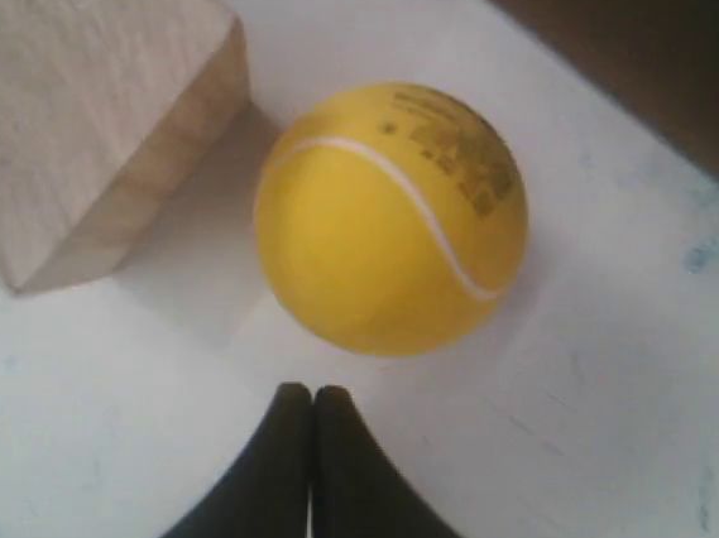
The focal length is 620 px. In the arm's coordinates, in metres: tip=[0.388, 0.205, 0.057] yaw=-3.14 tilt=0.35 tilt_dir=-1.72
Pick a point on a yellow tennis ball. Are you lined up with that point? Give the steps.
Yellow tennis ball: at (391, 219)
Where the gripper would land: (296, 382)
Gap right in the picture ≈ 0.012 m
Gap up in the picture ≈ 0.041 m
Picture right, in the arm's axes = (cos(yaw), sin(yaw)) = (cos(-3.14), sin(-3.14)) = (-1.000, -0.002)
Picture up, in the arm's axes = (-sin(yaw), cos(yaw)) = (0.002, -1.000)
Move = gap right * picture right + gap up * picture up = 0.012 * (-1.000, -0.002) + 0.041 * (0.002, -1.000) = (-0.012, -0.041) m
Goal = tip + move = (0.388, 0.205) + (-0.012, -0.041) = (0.376, 0.164) m
Length of the move = sqrt((-0.012)^2 + (-0.041)^2) = 0.043 m
Lined up (within 0.02 m)? 0.043 >= 0.02, so no
